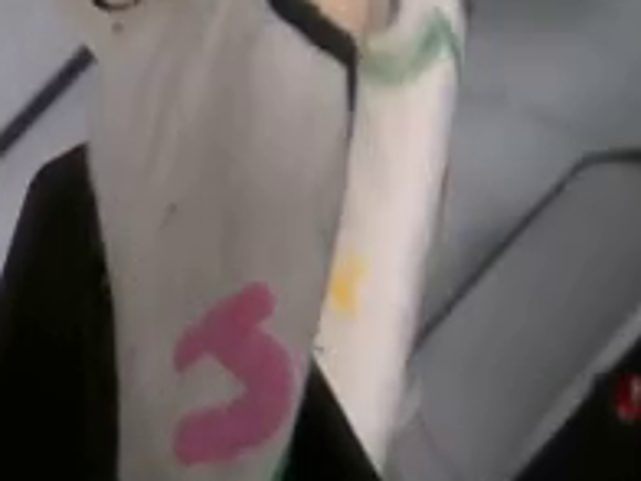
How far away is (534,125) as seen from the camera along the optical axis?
111.6 cm

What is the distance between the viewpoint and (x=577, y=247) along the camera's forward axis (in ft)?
2.645

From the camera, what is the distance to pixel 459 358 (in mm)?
784

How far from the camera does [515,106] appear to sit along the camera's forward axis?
3.692 feet

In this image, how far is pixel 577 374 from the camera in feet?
2.544
